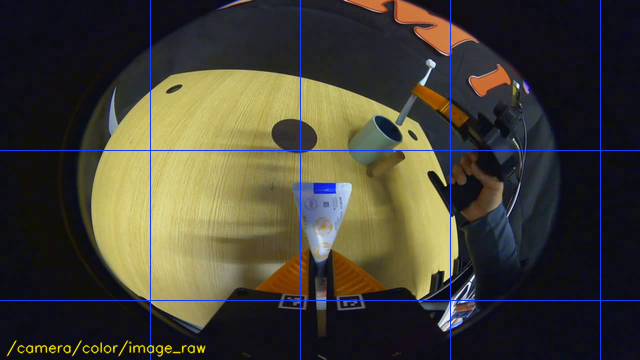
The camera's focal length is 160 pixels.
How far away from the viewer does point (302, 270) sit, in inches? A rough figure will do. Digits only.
4
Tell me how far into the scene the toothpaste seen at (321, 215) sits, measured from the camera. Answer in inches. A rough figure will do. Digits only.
4
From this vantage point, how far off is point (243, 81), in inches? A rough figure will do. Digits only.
12
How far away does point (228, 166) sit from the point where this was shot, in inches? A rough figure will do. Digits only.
9
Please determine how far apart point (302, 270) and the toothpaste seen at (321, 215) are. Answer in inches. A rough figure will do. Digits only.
2
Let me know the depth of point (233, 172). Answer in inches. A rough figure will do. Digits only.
9
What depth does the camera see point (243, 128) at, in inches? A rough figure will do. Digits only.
10
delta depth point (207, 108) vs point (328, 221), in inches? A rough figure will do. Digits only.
5
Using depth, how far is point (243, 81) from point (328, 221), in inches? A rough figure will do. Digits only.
17
